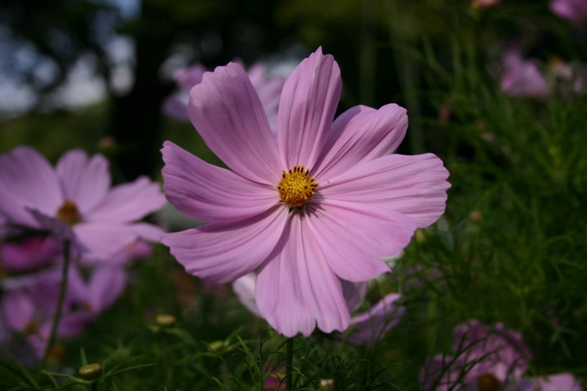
> Give me the range from the camera to the flower disc florets at (296, 186).
(a) 256 mm
(b) 547 mm
a
> Give me the range from the camera to the flower stem at (59, 300).
(a) 507 mm
(b) 309 mm
(c) 832 mm
(d) 1365 mm
b
> Give me the range from the camera to the pink petal at (394, 186).
(a) 242 mm
(b) 139 mm
a
> Give me the range from the camera to the background pink flower at (255, 77).
(a) 899 mm
(b) 429 mm
b
> Give me the range from the camera to the surface at (560, 206).
(a) 208 mm
(b) 350 mm
(c) 589 mm
(d) 989 mm
b
> Give me the range from the camera to the surface at (215, 108).
(a) 121 mm
(b) 243 mm
b
> Say the depth of the surface at (217, 218).
(a) 237 mm
(b) 414 mm
a
> Distance from camera to the surface at (241, 265): does it exceed 370 mm?
(a) No
(b) Yes
a
